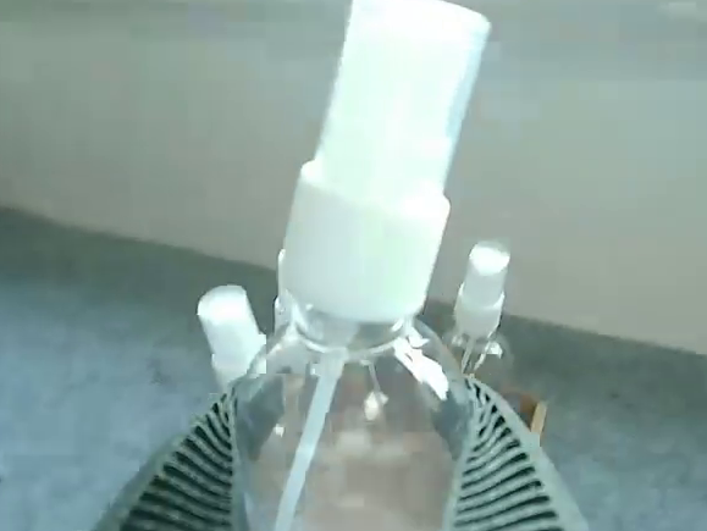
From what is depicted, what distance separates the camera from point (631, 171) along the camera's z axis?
15.75 inches

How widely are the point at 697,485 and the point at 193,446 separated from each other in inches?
12.95

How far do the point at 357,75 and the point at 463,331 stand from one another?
8.14 inches

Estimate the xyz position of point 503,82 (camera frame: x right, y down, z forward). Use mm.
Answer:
(113, -138, 413)

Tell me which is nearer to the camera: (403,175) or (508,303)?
(403,175)

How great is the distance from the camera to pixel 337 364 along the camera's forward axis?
0.09 metres

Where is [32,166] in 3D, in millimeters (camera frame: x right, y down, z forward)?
(-370, -114, 656)

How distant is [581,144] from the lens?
40.7 cm

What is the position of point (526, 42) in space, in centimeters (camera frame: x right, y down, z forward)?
(12.5, -16.1, 39.5)

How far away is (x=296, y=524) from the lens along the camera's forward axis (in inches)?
3.83

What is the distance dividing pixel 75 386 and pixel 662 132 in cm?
45.0

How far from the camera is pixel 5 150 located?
664 millimetres

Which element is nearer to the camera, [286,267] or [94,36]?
[286,267]

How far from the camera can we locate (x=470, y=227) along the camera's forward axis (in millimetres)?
469

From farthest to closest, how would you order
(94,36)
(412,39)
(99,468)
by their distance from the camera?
(94,36) > (99,468) > (412,39)

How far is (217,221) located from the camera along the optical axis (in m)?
0.58

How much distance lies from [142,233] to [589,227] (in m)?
0.47

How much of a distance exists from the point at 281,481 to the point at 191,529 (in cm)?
1.7

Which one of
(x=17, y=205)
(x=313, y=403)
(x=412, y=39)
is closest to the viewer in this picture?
(x=412, y=39)

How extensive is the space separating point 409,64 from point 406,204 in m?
0.02

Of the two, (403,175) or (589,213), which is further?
(589,213)

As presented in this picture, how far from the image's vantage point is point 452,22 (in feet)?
0.24

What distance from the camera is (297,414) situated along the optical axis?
0.315ft
